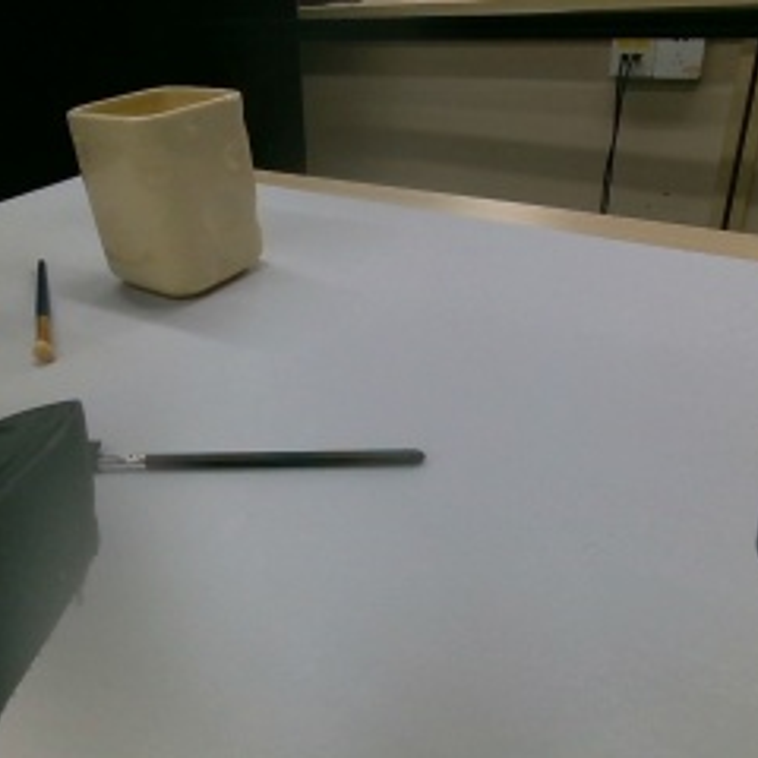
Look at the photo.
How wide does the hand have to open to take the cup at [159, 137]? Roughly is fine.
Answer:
10 centimeters.
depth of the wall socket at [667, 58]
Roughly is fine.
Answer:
130 centimeters.
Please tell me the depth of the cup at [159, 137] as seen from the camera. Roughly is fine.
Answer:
37 centimeters.
